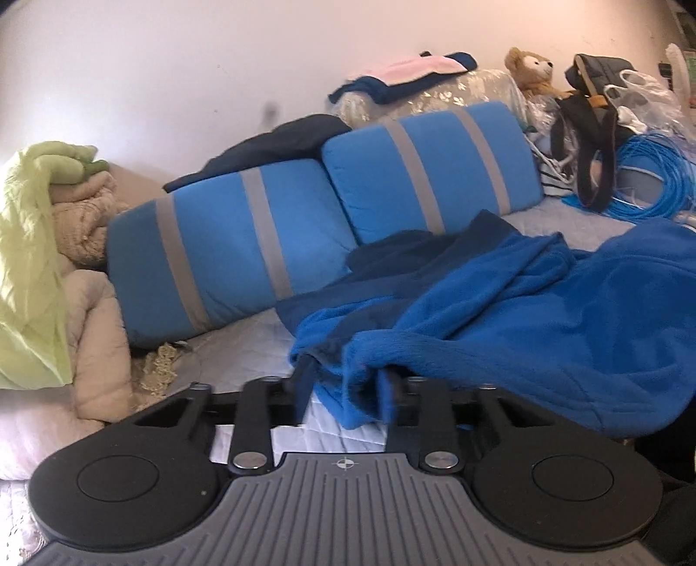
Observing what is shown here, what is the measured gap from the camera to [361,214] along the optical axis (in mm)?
681

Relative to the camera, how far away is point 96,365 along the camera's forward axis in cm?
41.6

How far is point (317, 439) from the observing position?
31.3 cm

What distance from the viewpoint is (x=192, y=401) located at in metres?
0.083

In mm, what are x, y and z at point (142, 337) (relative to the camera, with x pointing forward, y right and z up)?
(565, -416, -91)

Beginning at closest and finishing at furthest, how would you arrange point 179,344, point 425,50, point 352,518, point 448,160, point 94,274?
1. point 352,518
2. point 94,274
3. point 179,344
4. point 448,160
5. point 425,50

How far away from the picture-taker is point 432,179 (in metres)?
0.689

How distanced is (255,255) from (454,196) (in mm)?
466

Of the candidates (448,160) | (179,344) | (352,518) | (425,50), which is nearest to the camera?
(352,518)

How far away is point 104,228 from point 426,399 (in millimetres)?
797

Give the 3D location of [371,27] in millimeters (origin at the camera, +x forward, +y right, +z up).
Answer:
(796, 88, 878)

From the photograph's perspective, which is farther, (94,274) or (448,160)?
(448,160)

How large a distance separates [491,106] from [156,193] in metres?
0.981

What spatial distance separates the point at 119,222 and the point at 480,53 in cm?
131.8

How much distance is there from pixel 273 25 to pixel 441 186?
724 mm

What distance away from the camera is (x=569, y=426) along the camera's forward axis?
0.062 meters

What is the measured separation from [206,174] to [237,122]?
28.5 cm

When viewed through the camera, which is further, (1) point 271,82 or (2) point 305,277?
(1) point 271,82

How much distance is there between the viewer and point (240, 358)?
1.724 feet

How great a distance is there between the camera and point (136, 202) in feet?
2.528

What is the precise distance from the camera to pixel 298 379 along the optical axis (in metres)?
0.106

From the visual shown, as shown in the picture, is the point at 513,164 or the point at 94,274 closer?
the point at 94,274

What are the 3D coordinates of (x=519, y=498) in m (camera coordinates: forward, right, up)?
(0.045, 0.033, -0.038)
